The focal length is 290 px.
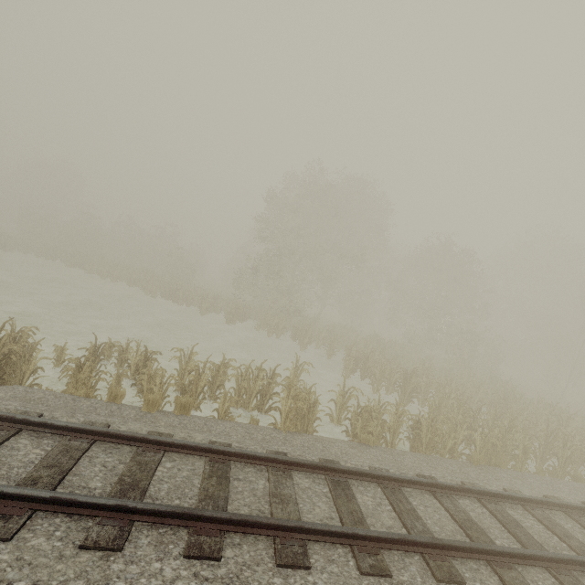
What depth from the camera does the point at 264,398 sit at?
9.48 meters

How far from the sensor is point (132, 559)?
3531 mm

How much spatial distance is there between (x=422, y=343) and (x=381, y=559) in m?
25.8

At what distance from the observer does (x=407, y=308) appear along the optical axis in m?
28.1

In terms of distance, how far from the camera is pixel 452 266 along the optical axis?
26.4 m

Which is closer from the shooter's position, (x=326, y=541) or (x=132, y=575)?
(x=132, y=575)

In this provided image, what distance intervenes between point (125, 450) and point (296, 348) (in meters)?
15.5

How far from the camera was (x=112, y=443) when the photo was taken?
538cm

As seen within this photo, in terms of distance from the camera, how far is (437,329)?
26906mm

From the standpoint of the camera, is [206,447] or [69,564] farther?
[206,447]

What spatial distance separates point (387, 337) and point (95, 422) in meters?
33.8

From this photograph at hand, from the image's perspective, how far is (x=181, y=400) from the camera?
7.36m

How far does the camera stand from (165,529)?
4012 millimetres

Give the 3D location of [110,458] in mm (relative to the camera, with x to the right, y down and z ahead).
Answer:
(-3132, 2849, 5023)

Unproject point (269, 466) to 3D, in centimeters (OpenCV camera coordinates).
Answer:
(-46, 345, 580)

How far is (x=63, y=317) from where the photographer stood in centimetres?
1504

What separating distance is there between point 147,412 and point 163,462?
2012mm

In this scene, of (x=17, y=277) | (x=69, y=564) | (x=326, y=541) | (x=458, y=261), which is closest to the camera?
(x=69, y=564)

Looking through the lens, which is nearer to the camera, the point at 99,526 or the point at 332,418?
the point at 99,526

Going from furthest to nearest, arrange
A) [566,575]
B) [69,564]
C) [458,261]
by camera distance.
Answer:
[458,261] > [566,575] > [69,564]

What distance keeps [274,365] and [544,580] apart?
39.9 ft
